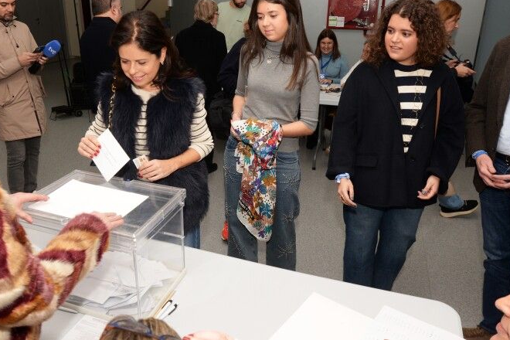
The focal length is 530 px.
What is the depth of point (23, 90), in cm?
334.9
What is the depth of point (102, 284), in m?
1.694
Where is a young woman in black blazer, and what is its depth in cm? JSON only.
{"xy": [396, 139], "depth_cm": 214.9}
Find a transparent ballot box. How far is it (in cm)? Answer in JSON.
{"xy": [130, 243], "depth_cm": 158.8}
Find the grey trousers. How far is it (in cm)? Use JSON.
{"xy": [22, 164], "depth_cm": 356.2}
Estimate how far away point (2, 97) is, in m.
3.290
